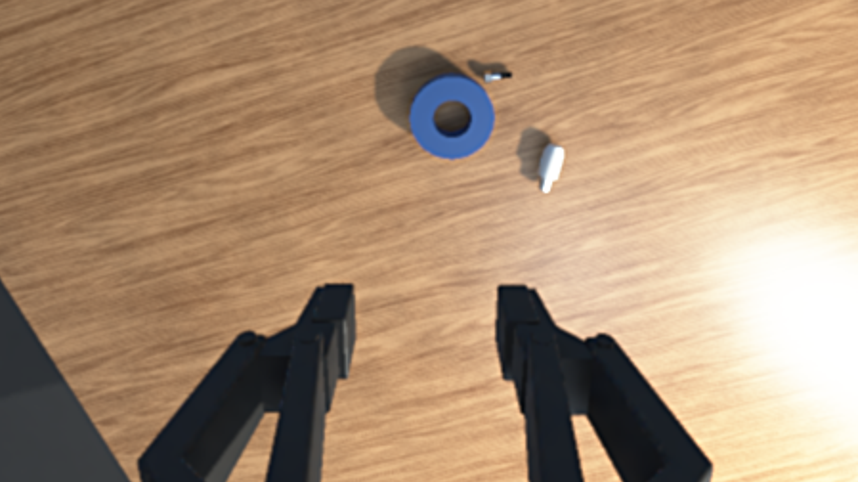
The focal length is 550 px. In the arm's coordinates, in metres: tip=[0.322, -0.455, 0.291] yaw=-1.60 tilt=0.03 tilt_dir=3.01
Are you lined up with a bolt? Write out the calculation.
Bolt: at (495, 75)
Where the gripper would land: (428, 98)
Gap right in the picture ≈ 0.055 m
Gap up in the picture ≈ 0.018 m
Picture right, in the arm's axes = (cos(yaw), sin(yaw)) = (cos(-1.60), sin(-1.60)) = (-0.029, -1.000)
Picture up, in the arm's axes = (-sin(yaw), cos(yaw)) = (1.000, -0.029)
Move = gap right * picture right + gap up * picture up = 0.055 * (-0.029, -1.000) + 0.018 * (1.000, -0.029) = (0.016, -0.056) m
Target = tip + move = (0.322, -0.455) + (0.016, -0.056) = (0.338, -0.511) m
Distance to move = sqrt(0.016^2 + (-0.056)^2) = 0.058 m
Lined up (within 0.02 m)? 0.058 >= 0.02, so no
